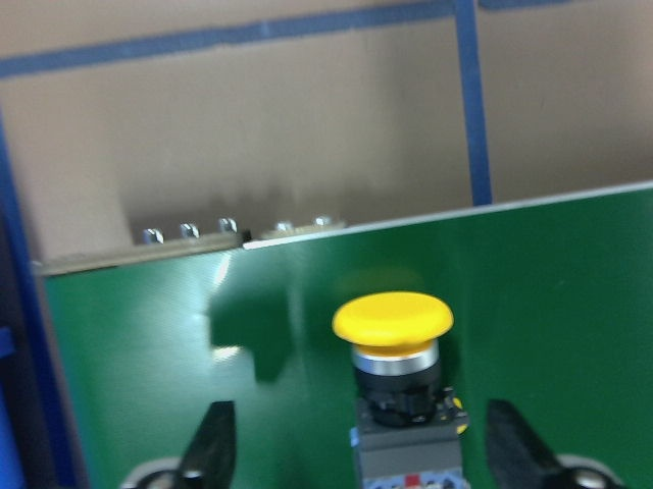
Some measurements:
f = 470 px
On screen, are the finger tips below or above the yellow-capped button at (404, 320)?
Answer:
below
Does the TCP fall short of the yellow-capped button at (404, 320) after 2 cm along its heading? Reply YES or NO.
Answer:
NO
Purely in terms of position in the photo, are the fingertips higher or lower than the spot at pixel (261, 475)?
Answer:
higher
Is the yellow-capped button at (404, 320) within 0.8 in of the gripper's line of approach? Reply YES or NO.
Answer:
NO
